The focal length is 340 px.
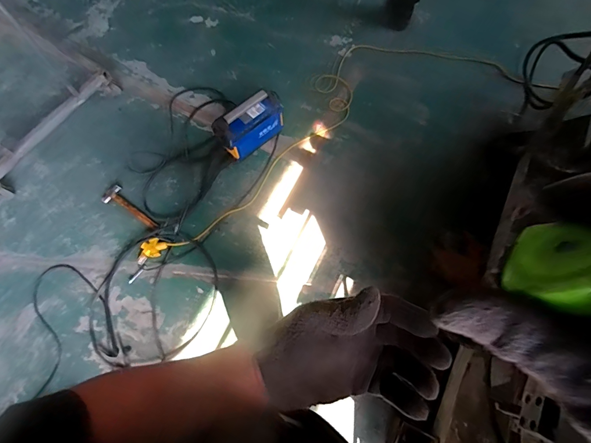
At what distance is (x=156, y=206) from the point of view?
159.6 centimetres

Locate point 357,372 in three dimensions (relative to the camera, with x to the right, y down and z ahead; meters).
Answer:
(0.060, 0.147, 0.328)

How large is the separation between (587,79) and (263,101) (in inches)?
44.53

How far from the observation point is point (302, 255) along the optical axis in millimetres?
1511

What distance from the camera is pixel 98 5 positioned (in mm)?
2018

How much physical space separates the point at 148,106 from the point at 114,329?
1168 mm

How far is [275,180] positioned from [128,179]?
2.350 ft

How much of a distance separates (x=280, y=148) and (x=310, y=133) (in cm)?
17.1

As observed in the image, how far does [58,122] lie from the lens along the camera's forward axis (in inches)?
65.46

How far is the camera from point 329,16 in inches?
80.96

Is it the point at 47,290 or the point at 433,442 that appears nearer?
the point at 433,442

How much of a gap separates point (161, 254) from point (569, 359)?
5.100ft

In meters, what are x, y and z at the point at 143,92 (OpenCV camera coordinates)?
(-0.836, -0.710, 1.845)

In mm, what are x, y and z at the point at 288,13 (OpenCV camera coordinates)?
(-43, -1277, 2075)

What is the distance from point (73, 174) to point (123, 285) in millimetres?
660

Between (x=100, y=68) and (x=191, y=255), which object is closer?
(x=191, y=255)

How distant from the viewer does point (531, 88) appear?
182.6 centimetres

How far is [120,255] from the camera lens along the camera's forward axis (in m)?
1.525

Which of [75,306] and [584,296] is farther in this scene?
[75,306]

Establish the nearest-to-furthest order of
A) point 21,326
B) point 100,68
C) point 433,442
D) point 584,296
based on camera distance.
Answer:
point 584,296 → point 433,442 → point 21,326 → point 100,68

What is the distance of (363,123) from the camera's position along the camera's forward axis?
1.750m

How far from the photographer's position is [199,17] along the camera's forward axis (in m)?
2.017

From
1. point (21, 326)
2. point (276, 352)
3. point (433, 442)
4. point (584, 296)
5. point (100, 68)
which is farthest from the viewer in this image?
point (100, 68)
